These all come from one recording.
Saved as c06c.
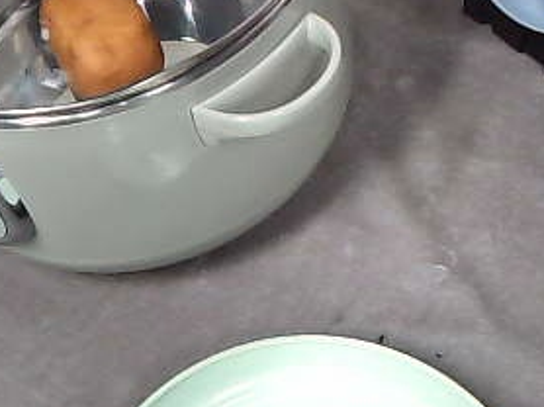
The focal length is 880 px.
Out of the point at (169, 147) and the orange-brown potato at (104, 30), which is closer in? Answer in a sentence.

The nearer to the camera, of the point at (169, 147) and the orange-brown potato at (104, 30), is the point at (169, 147).

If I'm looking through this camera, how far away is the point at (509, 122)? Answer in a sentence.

In this image, the depth of the point at (509, 122) is roughly 49.9 cm.

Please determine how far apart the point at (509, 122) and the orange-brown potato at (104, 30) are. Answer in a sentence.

Measured in 3D, the distance from the point at (509, 122) to the orange-brown potato at (104, 30) is 22.4 cm.

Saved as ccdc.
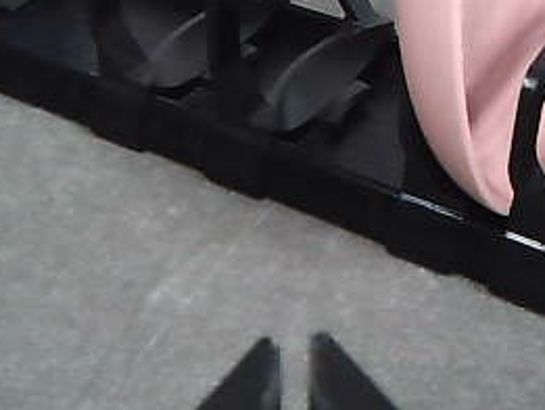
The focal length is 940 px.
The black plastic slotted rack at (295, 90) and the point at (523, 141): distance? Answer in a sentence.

A straight line from the black plastic slotted rack at (295, 90) to the point at (523, 141) would be 10.3 cm long.

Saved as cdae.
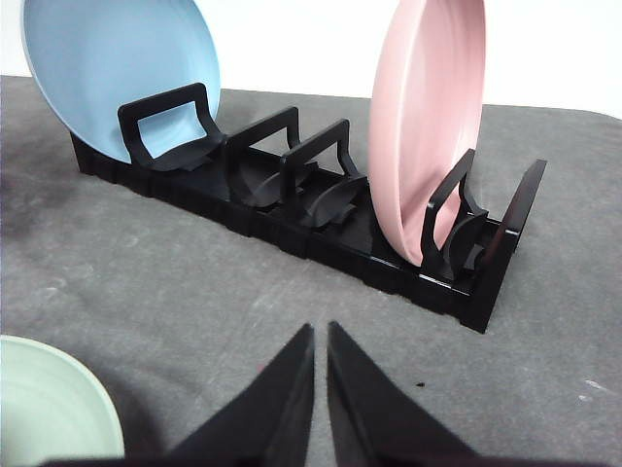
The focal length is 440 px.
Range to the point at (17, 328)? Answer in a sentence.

Relative to the camera, the point at (17, 328) sits at a depth of 26.7 cm.

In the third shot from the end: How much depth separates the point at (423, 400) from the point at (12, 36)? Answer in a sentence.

Relative to the camera, the point at (12, 36) is deeper than the point at (423, 400) by 11.0 cm.

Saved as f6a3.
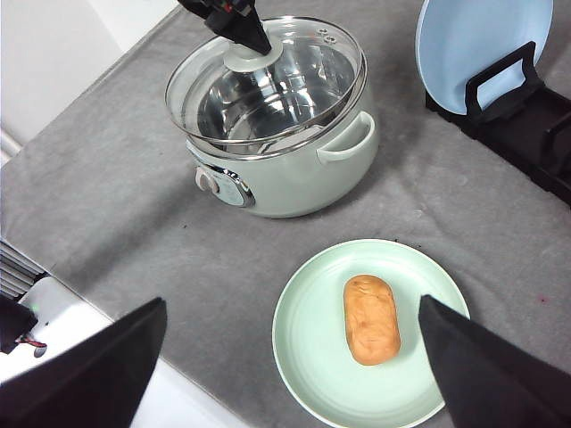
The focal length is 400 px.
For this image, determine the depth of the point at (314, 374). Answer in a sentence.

The distance between the lens and the point at (314, 374) is 41.5 cm.

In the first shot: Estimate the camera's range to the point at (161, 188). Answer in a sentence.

The estimated depth of the point at (161, 188) from the camera is 39.8 cm.

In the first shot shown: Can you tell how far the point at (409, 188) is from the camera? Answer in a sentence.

The point at (409, 188) sits 48.3 cm from the camera.

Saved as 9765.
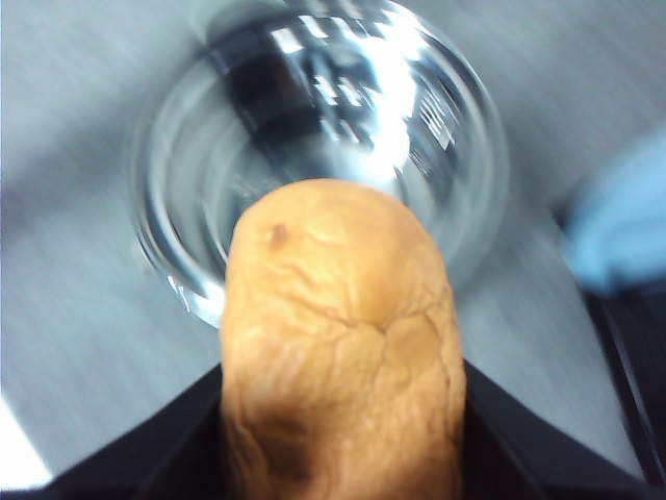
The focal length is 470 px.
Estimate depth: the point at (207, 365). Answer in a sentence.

From the viewpoint of this photo, the point at (207, 365) is 40.8 cm away.

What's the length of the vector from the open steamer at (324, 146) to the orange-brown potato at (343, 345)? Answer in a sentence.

Measured in 3D, the distance from the open steamer at (324, 146) to the orange-brown potato at (343, 345) is 32.5 cm.

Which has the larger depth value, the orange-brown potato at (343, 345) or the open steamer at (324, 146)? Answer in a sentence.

Checking the orange-brown potato at (343, 345) against the open steamer at (324, 146), the farther from the camera turns out to be the open steamer.

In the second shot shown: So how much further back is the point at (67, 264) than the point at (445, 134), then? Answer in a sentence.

The point at (67, 264) sits deeper in the scene than the point at (445, 134), by 5.7 cm.

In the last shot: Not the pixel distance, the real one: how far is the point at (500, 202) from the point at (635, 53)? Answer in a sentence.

The straight-line distance between the point at (500, 202) and the point at (635, 53) is 19.6 cm.

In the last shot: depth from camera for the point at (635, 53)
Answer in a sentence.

In camera coordinates, the point at (635, 53) has a depth of 44.1 cm.

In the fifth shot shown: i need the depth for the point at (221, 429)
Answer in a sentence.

The distance from the camera to the point at (221, 429) is 9.2 cm.

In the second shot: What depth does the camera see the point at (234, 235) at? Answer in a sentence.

The point at (234, 235) appears at a camera distance of 32.5 cm.

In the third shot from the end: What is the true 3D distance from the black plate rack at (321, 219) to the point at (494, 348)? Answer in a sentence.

The distance separating the black plate rack at (321, 219) and the point at (494, 348) is roughly 15.6 cm.

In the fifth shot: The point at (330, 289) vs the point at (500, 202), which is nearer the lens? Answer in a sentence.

The point at (330, 289) and the point at (500, 202) differ in depth, and the closer of them is the point at (330, 289).

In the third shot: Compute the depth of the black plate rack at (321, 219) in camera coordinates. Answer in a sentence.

The black plate rack at (321, 219) has a depth from the camera of 35.2 cm.

